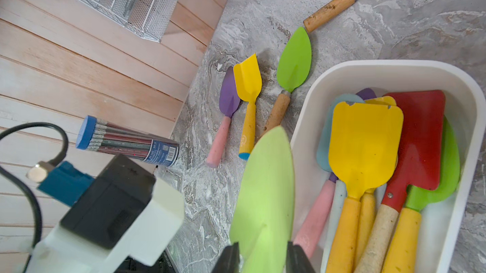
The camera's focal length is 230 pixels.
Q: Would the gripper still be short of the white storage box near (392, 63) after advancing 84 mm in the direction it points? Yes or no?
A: yes
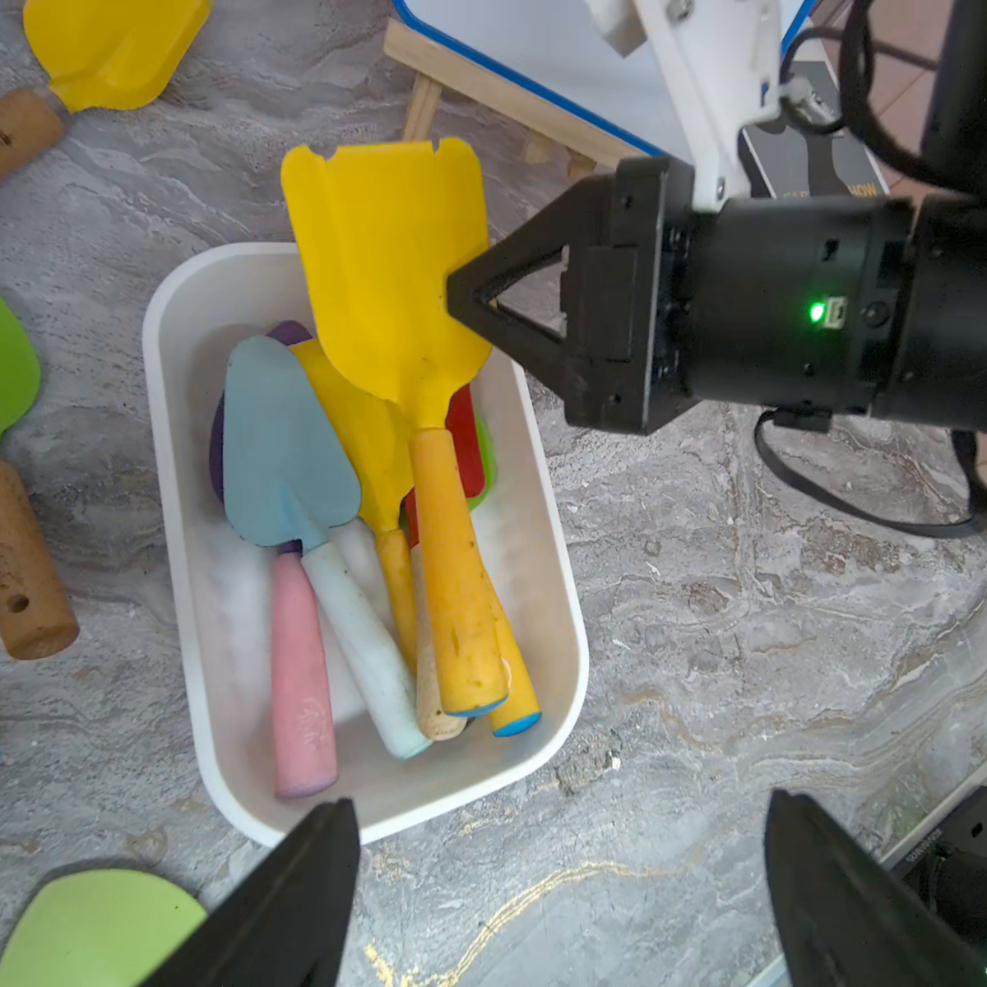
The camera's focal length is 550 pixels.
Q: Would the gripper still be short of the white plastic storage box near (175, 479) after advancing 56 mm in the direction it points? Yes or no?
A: yes
